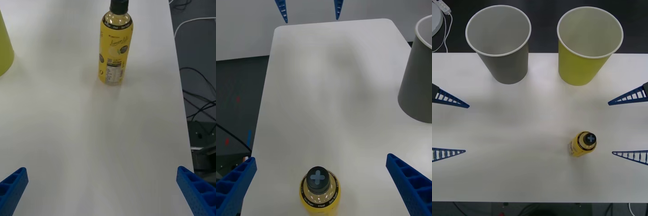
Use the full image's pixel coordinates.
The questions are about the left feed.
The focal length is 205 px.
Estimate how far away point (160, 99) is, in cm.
46.5
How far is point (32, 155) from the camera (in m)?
0.41
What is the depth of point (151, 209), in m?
0.36
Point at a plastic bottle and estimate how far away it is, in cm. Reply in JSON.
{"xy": [115, 41], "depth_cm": 36.2}
